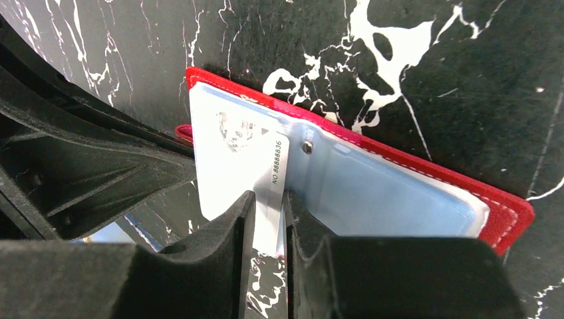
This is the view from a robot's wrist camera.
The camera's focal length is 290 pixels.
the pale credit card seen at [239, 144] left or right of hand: Left
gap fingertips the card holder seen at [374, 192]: 6 cm
